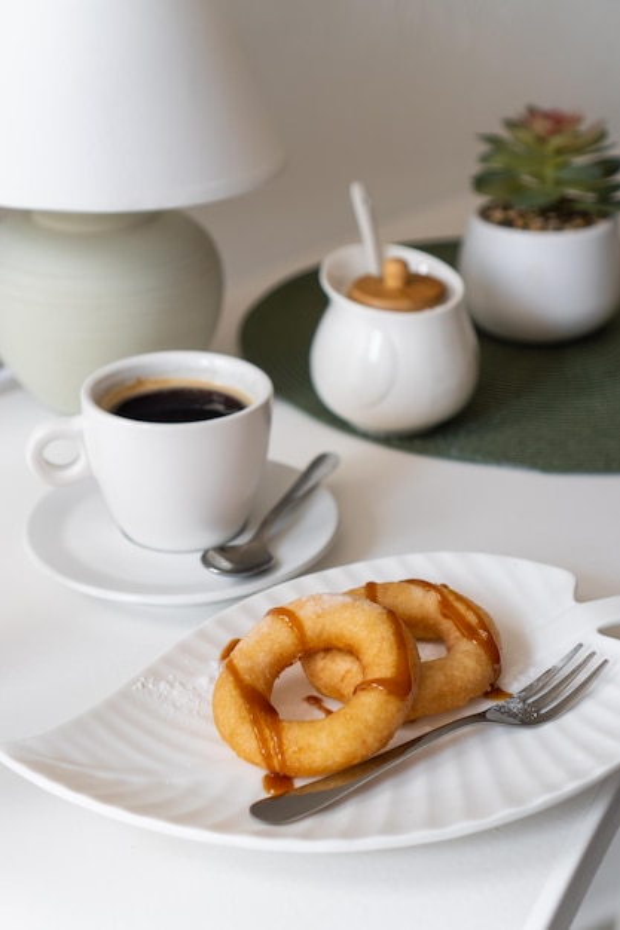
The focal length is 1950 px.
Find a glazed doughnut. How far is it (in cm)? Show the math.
Pixel: (336, 727)
Edge pixels: (222, 736), (409, 638)
Size in pixels = sqrt((409 - 222)**2 + (736 - 638)**2) = 211 px
Actual size ~ 8.6 cm
Depth = focal length * actual size / size in pixels = 1950 * 8.6 / 211 = 79.5 cm
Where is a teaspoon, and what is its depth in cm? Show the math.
Pixel: (257, 541)
Edge pixels: (220, 574), (335, 455)
Size in pixels = sqrt((335 - 220)**2 + (574 - 455)**2) = 165 px
Actual size ~ 7.8 cm
Depth = focal length * actual size / size in pixels = 1950 * 7.8 / 165 = 92.2 cm
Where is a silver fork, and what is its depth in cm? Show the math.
Pixel: (506, 712)
Edge pixels: (259, 819), (607, 661)
Size in pixels = sqrt((607 - 259)**2 + (819 - 661)**2) = 382 px
Actual size ~ 15.7 cm
Depth = focal length * actual size / size in pixels = 1950 * 15.7 / 382 = 80.1 cm
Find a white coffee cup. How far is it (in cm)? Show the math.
Pixel: (167, 455)
Edge pixels: (27, 449), (265, 449)
Size in pixels = 265 - 27 = 238 px
Actual size ~ 11.2 cm
Depth = focal length * actual size / size in pixels = 1950 * 11.2 / 238 = 91.8 cm
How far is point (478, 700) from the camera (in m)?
0.82
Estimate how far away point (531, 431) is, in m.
1.08
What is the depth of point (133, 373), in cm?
95.3
